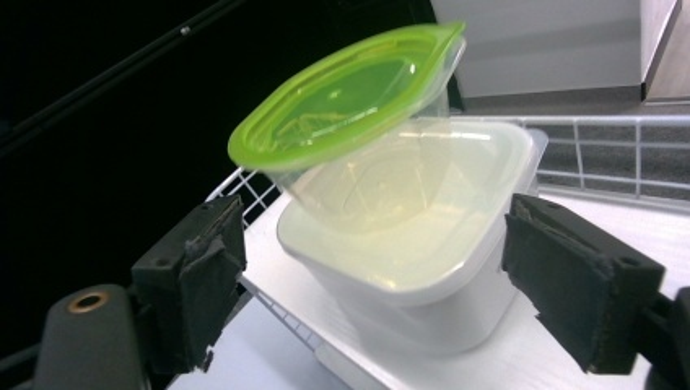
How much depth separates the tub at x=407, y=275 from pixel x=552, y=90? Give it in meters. 1.46 m.
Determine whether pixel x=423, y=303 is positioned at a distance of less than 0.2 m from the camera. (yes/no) Yes.
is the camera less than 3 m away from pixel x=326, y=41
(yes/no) Yes.
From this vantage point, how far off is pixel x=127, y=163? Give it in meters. 1.00 m.
